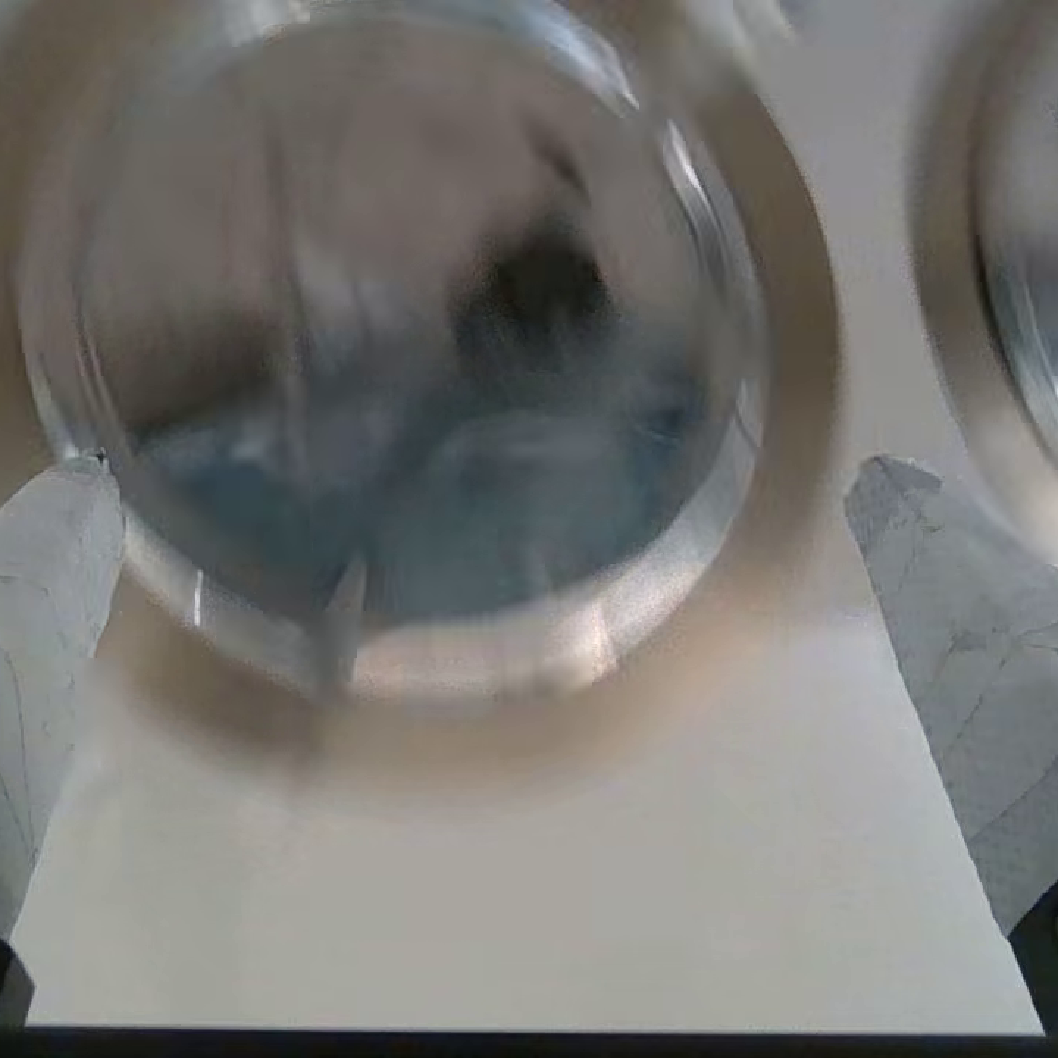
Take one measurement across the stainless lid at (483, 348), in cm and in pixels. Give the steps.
True size ≈ 25.3 cm
Opposite edges: (27, 348), (766, 348)
Size in pixels = 766 - 27 = 739 px
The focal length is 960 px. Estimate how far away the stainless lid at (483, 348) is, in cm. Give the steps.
Distance from the camera = focal length * true size / size in pixels = 960 * 25.3 / 739 = 32.9 cm
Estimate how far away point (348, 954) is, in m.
0.288
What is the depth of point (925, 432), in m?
0.362
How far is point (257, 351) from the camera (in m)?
0.307
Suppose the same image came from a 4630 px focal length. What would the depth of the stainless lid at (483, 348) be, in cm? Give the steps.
Distance from the camera = focal length * true size / size in pixels = 4630 * 25.3 / 739 = 158.5 cm
